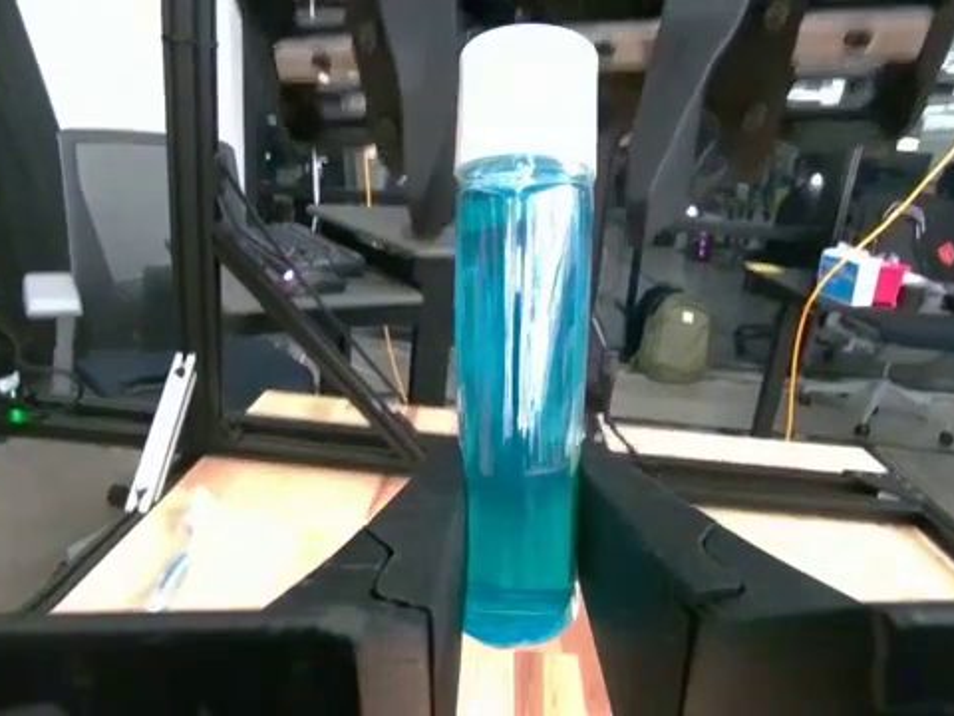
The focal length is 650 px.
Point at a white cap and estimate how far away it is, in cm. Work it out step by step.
Location: (527, 62)
Edge pixels: (459, 95), (596, 99)
Apparent span = √((596 − 459)² + (99 − 95)²) = 137 px
Real span ≈ 2.1 cm
Distance from the camera = focal length × real span / apparent span = 650 × 2.1 / 137 = 10.0 cm
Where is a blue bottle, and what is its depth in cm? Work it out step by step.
Location: (527, 128)
Edge pixels: (455, 333), (586, 336)
Apparent span = √((586 − 455)² + (336 − 333)²) = 131 px
Real span ≈ 2.0 cm
Distance from the camera = focal length × real span / apparent span = 650 × 2.0 / 131 = 9.9 cm
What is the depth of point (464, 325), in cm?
9.7
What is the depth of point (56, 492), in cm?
205.1
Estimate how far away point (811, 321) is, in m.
2.434
